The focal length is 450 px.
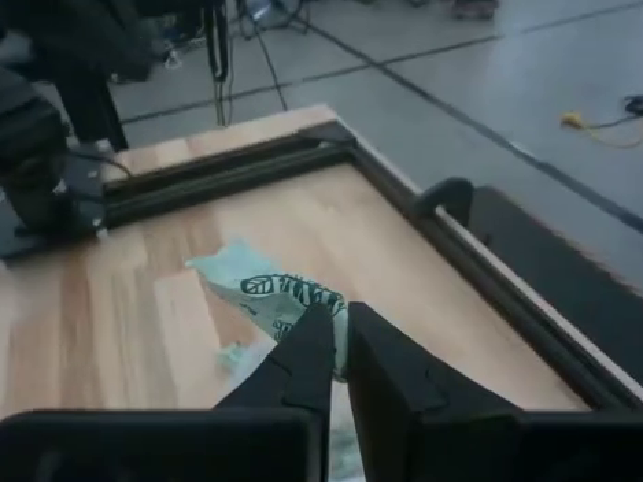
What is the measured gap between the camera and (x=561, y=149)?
225.3 centimetres

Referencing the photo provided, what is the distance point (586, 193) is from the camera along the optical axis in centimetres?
199.4

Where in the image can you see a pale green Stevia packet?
[274,299]

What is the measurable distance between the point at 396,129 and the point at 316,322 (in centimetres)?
250.5

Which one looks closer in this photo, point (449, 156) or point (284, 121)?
point (284, 121)

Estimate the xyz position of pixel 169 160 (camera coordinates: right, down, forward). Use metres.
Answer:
(-0.208, -0.109, 0.594)

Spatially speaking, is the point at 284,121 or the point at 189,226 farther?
the point at 284,121

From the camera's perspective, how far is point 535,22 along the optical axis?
3580mm

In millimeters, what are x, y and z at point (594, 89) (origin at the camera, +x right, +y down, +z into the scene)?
(1605, -894, 2717)

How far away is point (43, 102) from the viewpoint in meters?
0.412

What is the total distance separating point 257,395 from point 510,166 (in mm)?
2330

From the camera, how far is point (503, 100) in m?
2.681

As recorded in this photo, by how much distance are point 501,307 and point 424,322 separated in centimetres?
6.6

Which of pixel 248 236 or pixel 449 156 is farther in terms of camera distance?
pixel 449 156

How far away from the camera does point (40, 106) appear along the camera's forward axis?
407 mm

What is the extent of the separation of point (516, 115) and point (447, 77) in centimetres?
62.4

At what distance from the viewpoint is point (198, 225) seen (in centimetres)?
49.0

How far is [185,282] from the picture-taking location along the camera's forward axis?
1.392ft
